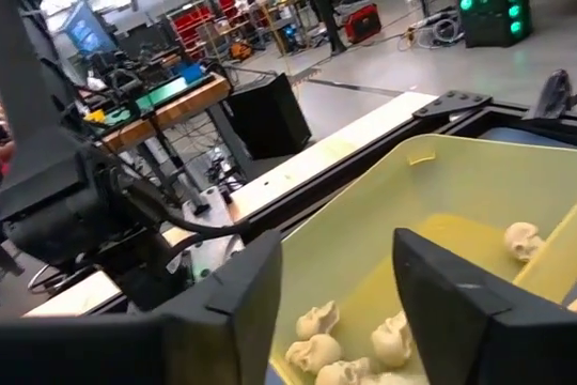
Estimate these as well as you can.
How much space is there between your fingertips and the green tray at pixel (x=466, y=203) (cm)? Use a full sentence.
The green tray at pixel (x=466, y=203) is located 18.9 centimeters from the end effector's fingertips.
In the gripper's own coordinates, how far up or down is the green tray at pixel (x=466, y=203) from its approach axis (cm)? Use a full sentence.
In the end effector's frame, the vertical correction needed to align with the green tray at pixel (x=466, y=203) is 4.5 centimeters down.
